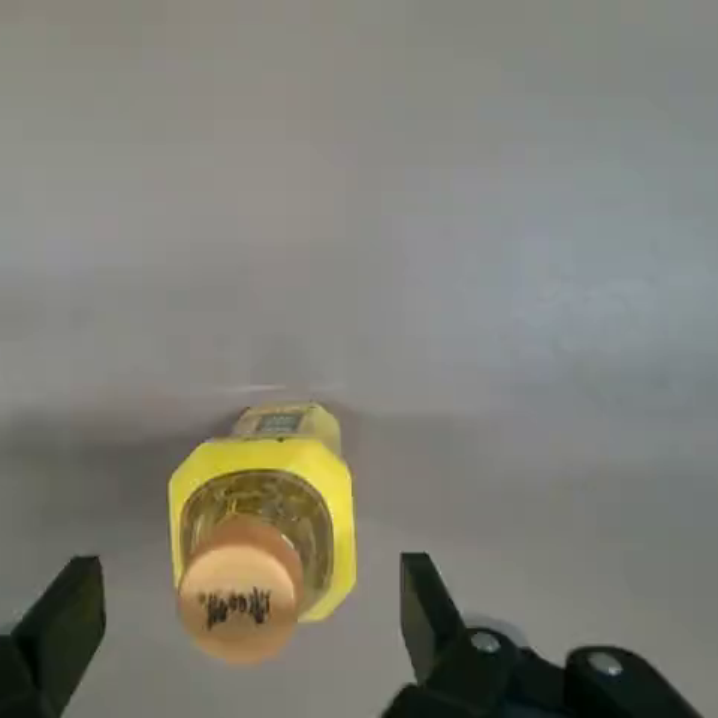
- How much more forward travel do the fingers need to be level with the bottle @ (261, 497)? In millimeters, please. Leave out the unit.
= 9
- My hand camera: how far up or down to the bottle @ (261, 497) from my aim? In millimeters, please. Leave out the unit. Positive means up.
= +16
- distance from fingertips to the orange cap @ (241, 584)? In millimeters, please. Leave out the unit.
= 24
